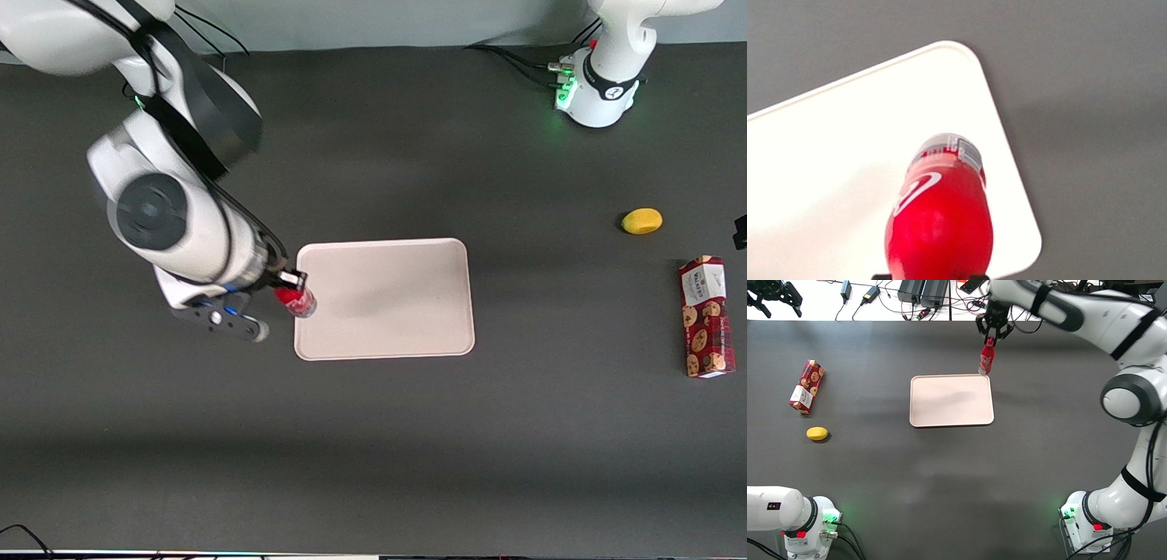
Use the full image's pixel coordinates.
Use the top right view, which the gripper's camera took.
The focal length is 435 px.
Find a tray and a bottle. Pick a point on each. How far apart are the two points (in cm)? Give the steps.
Tray: at (800, 194), depth ≈ 44.8 cm
Bottle: at (937, 224), depth ≈ 16.1 cm
Difference across the image ≈ 15.3 cm
Depth difference = 44.8 − 16.1 = 28.7 cm
Distance = √(difference across the image² + depth difference²) = √(15.3² + 28.7²) = 32.5 cm
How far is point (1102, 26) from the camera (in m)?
0.405
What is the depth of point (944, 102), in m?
0.421
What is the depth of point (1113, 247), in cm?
48.0
